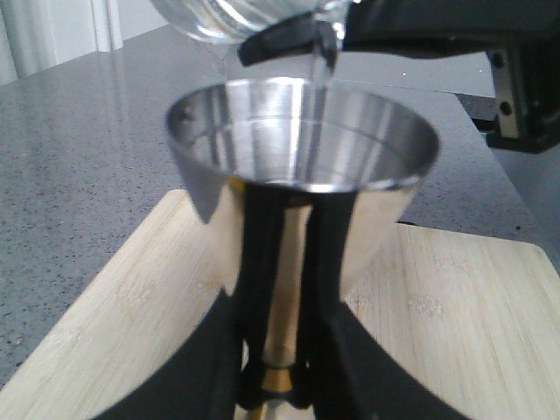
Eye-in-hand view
Question: How far into the scene is point (524, 402), counting from the camera?
Answer: 7.8 in

Question: Tell me the distance from the viewpoint to point (291, 86).
Answer: 3.5 in

Question: which is nearer, point (47, 134) or point (44, 91)
Answer: point (47, 134)

Question: If you measured from the camera, how much farther would point (47, 167) be than point (363, 371)?
Answer: 12.4 in

Question: How far does the camera sit from point (106, 325)?
Answer: 8.5 in

Question: distance from point (47, 134) to point (106, 325)?
Answer: 12.1 in

